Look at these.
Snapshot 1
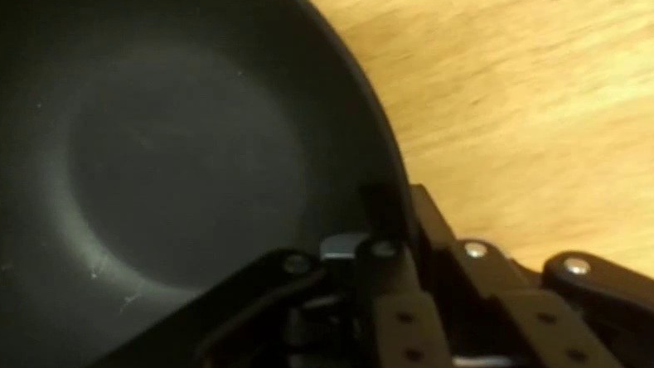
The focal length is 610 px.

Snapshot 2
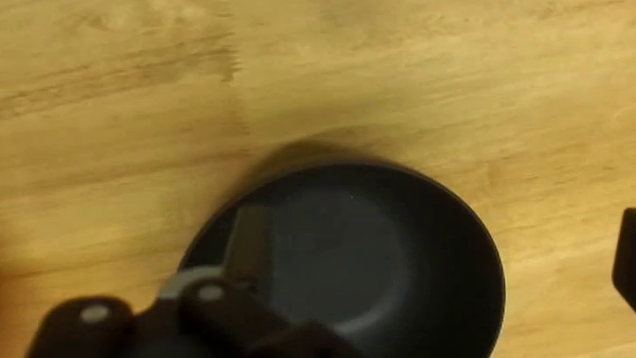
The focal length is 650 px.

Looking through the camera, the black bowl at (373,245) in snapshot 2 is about 0.387 m away.
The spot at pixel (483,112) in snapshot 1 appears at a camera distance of 0.246 m.
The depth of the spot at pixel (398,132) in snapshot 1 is 0.250 m.
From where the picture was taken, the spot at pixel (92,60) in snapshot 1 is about 0.204 m away.
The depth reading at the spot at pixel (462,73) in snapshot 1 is 0.242 m.
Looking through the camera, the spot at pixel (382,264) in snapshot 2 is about 0.392 m away.
